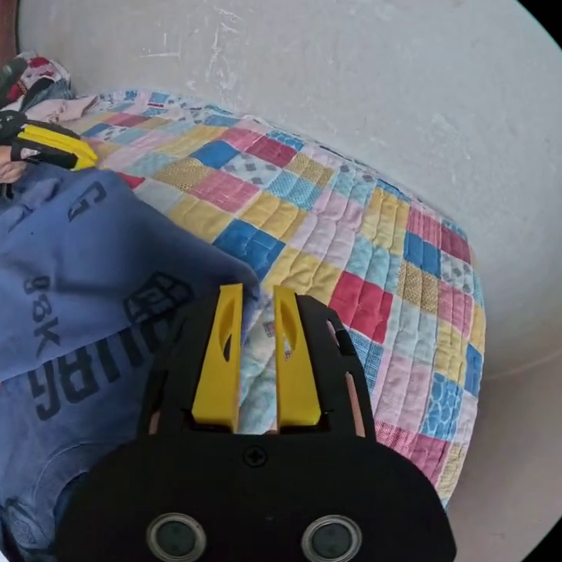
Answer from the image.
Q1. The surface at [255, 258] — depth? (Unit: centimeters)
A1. 24.3 cm

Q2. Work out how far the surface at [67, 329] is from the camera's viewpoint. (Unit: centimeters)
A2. 13.8 cm

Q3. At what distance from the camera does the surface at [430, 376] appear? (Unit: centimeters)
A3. 20.6 cm

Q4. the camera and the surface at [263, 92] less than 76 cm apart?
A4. yes

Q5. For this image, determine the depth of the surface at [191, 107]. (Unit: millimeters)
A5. 421 mm

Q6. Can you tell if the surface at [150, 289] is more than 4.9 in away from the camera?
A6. yes

